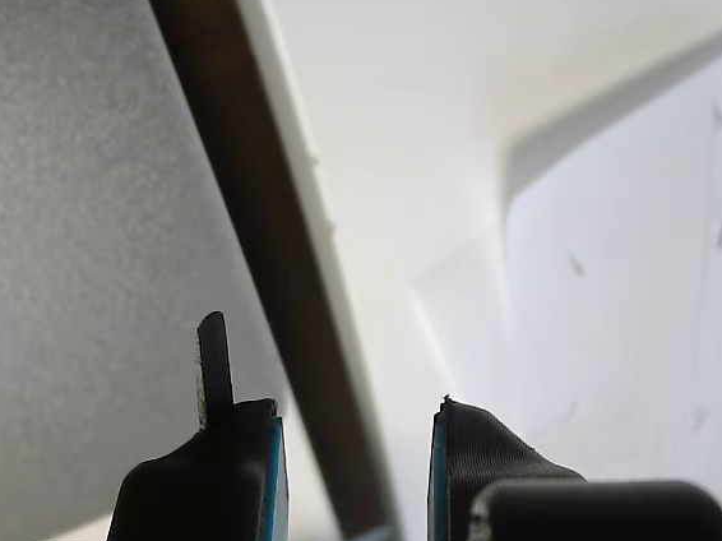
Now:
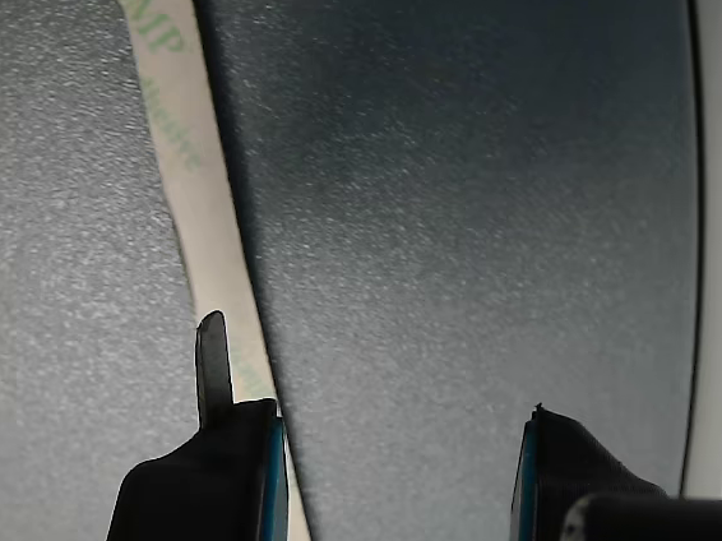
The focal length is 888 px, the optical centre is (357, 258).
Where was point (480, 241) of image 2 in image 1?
out of view
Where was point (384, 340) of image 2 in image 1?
out of view
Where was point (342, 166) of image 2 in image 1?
out of view
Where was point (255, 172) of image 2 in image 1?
out of view
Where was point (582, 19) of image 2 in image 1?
out of view
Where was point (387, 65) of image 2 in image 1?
out of view
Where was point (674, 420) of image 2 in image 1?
out of view
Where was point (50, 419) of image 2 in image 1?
out of view
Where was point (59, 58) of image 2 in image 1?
out of view
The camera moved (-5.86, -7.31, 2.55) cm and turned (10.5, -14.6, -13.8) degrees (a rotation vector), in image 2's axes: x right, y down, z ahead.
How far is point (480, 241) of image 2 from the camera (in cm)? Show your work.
Same point in image 1: out of view, so can't triangulate
Depth by eye ≈ 15.5 cm
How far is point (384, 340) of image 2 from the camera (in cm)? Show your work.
Same point in image 1: out of view, so can't triangulate
Depth by eye ≈ 16.2 cm
